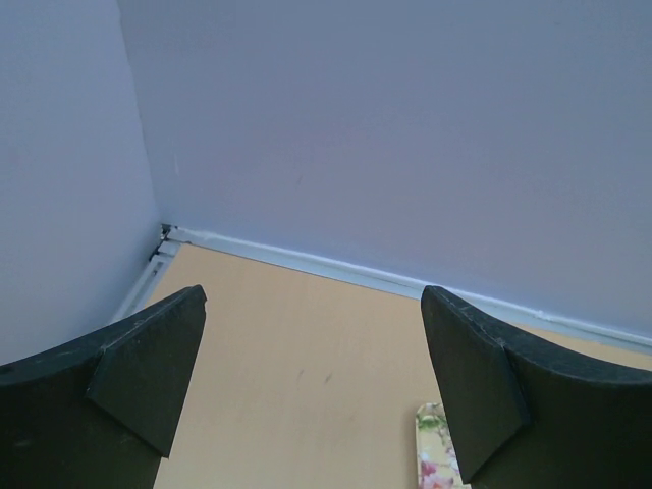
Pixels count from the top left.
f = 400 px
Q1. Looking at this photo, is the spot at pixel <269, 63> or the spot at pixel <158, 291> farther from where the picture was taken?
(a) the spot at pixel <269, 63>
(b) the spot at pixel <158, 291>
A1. b

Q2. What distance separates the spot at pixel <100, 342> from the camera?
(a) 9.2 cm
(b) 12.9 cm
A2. a

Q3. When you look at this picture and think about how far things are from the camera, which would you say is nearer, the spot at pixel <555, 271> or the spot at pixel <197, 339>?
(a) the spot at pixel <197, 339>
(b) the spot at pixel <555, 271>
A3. a

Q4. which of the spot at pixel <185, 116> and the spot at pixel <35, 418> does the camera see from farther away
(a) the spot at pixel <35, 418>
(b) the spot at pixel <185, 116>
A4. b

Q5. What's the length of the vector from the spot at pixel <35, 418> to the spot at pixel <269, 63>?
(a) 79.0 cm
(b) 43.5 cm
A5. b

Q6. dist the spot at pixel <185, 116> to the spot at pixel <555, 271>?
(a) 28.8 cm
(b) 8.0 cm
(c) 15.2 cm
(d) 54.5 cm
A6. d

